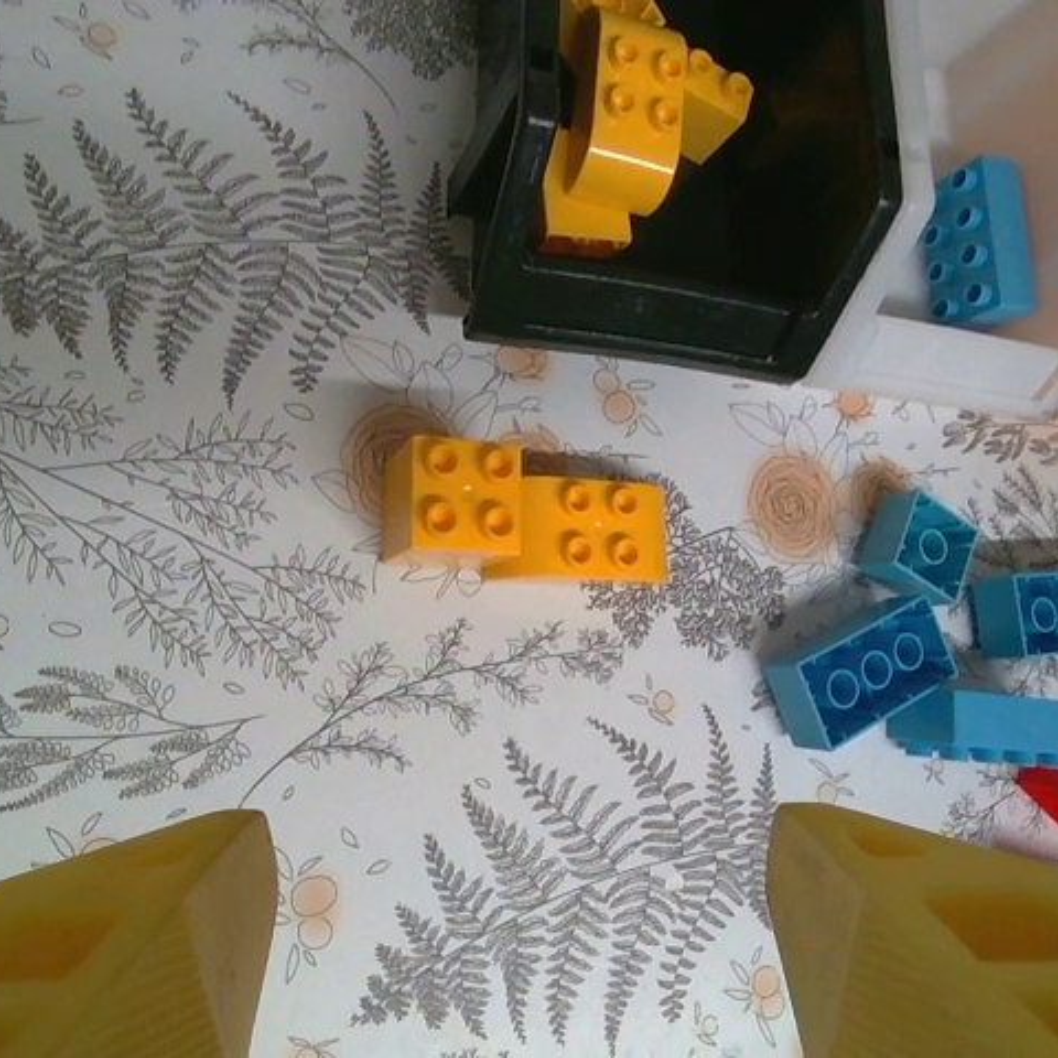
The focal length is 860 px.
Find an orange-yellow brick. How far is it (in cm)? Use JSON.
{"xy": [633, 65], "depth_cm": 27.1}
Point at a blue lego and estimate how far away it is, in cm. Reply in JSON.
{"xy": [873, 666], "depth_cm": 30.1}
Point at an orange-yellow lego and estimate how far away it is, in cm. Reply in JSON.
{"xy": [450, 508], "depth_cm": 23.0}
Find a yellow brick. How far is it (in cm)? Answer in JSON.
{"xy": [715, 93], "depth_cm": 29.6}
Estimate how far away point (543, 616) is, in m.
0.28
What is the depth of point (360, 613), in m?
0.26
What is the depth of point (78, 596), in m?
0.23
